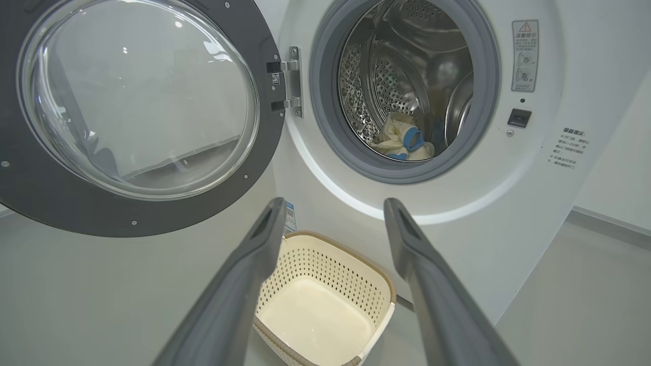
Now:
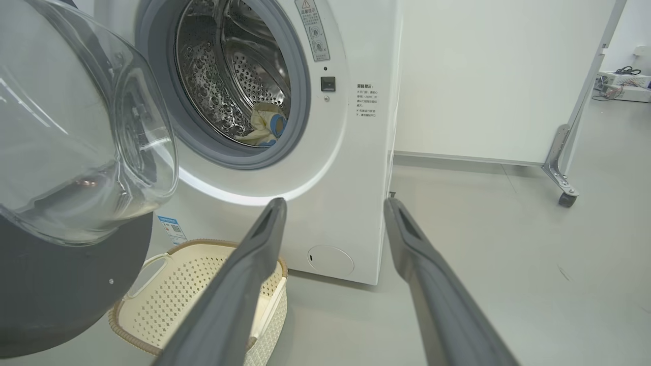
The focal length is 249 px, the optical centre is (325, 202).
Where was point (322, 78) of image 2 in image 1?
[514, 110]
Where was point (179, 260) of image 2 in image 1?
[291, 245]
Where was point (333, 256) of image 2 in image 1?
hidden
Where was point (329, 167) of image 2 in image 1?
[483, 205]
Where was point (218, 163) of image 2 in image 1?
[354, 168]
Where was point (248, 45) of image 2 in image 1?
[398, 51]
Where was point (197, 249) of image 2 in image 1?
[308, 240]
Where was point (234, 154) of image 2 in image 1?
[371, 163]
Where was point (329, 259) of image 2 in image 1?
hidden
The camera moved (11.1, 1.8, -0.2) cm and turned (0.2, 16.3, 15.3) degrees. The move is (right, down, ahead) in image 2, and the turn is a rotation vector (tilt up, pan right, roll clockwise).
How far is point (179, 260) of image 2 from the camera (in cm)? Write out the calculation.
In image 1: (291, 245)
Lens distortion: small
Corrected for the turn = (291, 245) rotated by (-0.2, -16.3, -15.3) degrees = (229, 267)
Parallax in x = 229 - 179 = 50 px
Pixels from centre = 229 - 325 = -96 px
Depth = (focal length * move right - pixels from centre * move ahead) / parallax = (249 * 11.1 - (-96) * (-0.2)) / 50 = (2763.9 - 19.2) / 50 = 2744.7 / 50 = 54.9 cm
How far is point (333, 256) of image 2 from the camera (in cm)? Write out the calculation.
In image 1: hidden, so can't triangulate
Estimated depth ~ 55.0 cm
